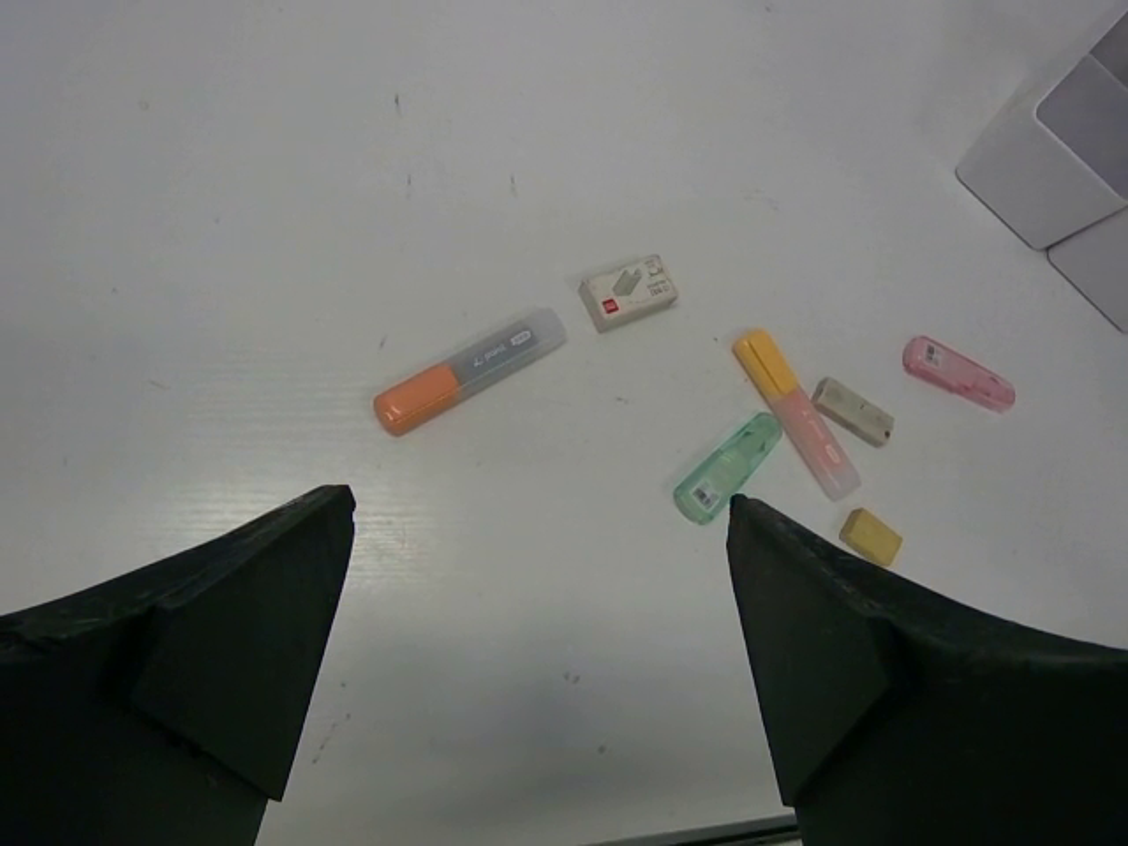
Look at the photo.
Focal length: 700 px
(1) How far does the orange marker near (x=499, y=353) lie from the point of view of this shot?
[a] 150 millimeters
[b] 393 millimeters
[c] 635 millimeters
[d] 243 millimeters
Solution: b
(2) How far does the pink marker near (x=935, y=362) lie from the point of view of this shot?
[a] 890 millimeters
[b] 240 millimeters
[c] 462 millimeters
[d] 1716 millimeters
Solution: c
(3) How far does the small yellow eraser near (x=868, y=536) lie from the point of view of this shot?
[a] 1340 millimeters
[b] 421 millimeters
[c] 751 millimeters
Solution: b
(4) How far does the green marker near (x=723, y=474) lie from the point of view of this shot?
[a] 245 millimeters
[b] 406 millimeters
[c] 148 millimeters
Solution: b
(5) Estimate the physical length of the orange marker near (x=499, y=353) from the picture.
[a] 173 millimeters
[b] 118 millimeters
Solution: b
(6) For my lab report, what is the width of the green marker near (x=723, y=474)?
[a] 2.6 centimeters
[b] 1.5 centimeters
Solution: a
